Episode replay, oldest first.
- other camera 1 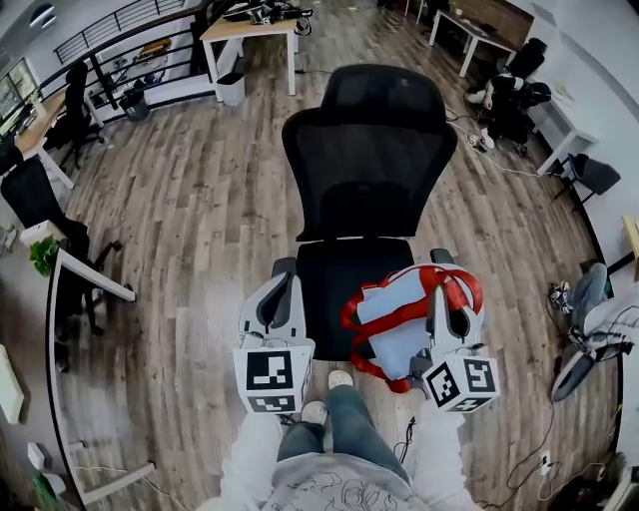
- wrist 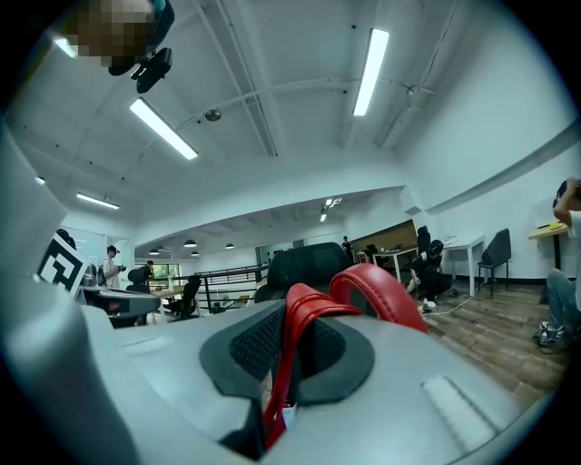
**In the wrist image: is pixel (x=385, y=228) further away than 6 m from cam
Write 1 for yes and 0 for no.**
0

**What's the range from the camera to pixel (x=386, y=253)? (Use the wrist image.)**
Estimated at 3.18 m.

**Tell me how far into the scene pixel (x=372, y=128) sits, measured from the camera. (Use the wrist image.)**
Around 2.27 m.

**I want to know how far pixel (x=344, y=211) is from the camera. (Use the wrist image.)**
I'd say 4.82 m.

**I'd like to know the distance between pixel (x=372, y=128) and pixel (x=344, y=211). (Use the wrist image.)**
Just about 2.94 m.

